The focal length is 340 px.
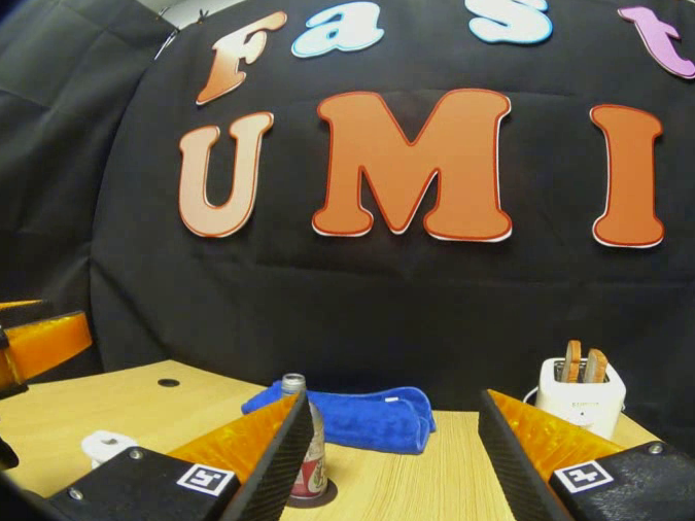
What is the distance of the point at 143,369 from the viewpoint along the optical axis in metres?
0.727

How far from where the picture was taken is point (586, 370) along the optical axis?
386 millimetres

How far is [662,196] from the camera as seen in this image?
372 millimetres

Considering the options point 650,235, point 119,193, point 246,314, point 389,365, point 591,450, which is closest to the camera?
point 591,450

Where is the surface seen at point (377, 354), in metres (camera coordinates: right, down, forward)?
(0.053, 0.203, 0.605)

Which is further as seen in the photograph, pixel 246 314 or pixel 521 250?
pixel 246 314

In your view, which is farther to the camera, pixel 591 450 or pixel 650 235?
pixel 650 235

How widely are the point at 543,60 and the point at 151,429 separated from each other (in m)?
1.070

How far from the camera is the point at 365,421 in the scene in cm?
51.6

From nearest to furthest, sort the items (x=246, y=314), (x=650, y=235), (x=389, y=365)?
1. (x=650, y=235)
2. (x=389, y=365)
3. (x=246, y=314)

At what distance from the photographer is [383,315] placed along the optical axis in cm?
58.9

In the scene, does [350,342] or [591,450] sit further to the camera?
[350,342]

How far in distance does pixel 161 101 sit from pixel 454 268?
1.074 metres

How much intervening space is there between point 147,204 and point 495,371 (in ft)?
3.187

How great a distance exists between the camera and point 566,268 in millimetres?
458

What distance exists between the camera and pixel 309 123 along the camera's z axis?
63.0 centimetres

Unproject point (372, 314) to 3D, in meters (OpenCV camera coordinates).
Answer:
(0.044, 0.112, 0.596)

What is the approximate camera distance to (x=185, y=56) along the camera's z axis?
87.3 centimetres

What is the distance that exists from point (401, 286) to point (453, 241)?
128mm

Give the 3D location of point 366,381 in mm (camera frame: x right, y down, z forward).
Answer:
(31, 274, 622)

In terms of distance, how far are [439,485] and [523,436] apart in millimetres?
364

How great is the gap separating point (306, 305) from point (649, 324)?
663 mm

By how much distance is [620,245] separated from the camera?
41.3cm
